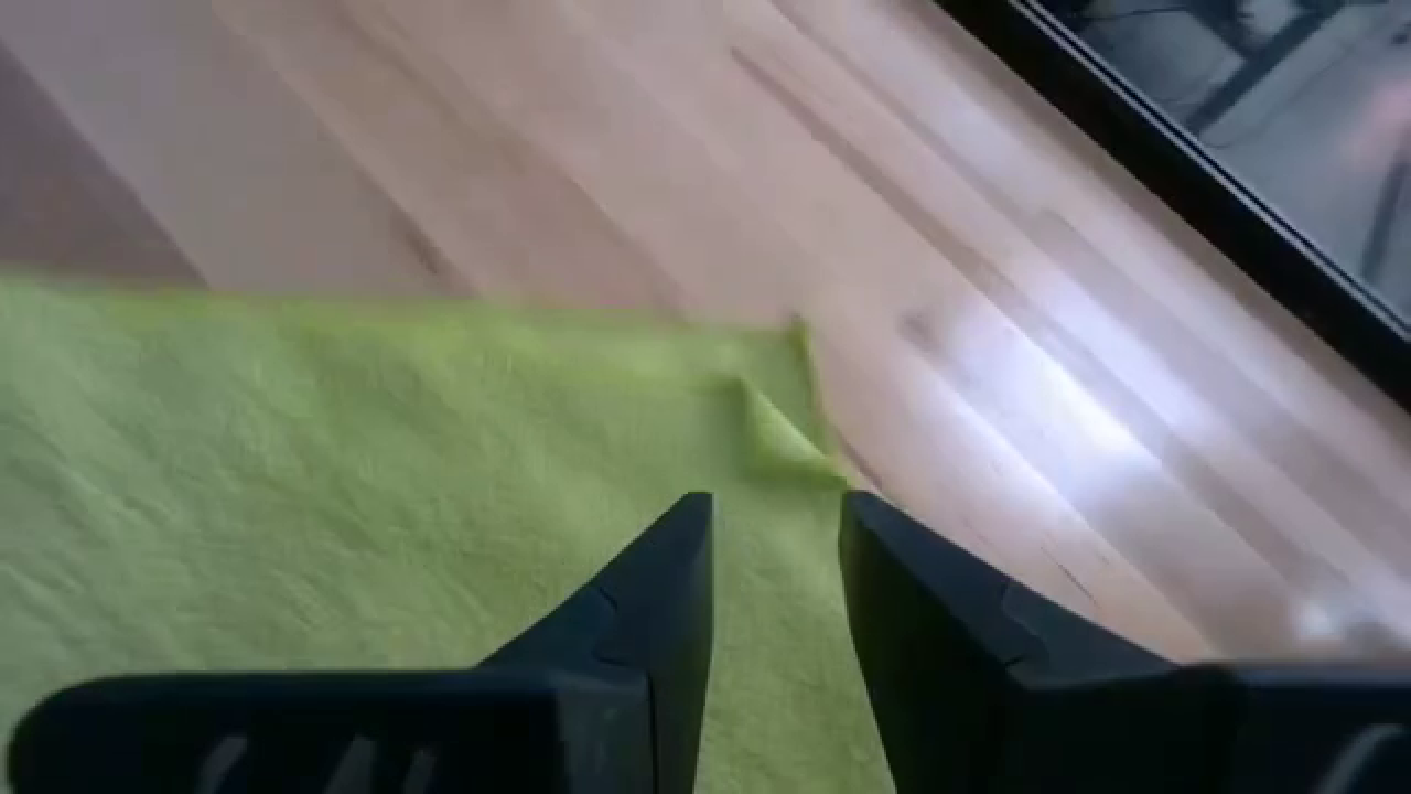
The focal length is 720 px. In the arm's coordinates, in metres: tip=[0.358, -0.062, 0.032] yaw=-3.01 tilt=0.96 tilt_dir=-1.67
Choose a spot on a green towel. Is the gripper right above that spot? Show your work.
Green towel: pixel (320, 484)
Where the gripper would land: (696, 604)
Gap right in the image ≈ -0.076 m
Gap up in the image ≈ 0.015 m
Image right, in the arm's axes = (cos(yaw), sin(yaw)) = (cos(-3.01), sin(-3.01)) = (-0.991, -0.131)
Image up, in the arm's axes = (-sin(yaw), cos(yaw)) = (0.131, -0.991)
Move = gap right × image right + gap up × image up = -0.076 × (-0.991, -0.131) + 0.015 × (0.131, -0.991) = (0.077, -0.005) m
Goal = tip + move = (0.358, -0.062) + (0.077, -0.005) = (0.435, -0.067) m
Distance to move = √(0.077² + (-0.005)²) = 0.077 m
Lined up (within 0.02 m)? 0.077 ≥ 0.02, so no
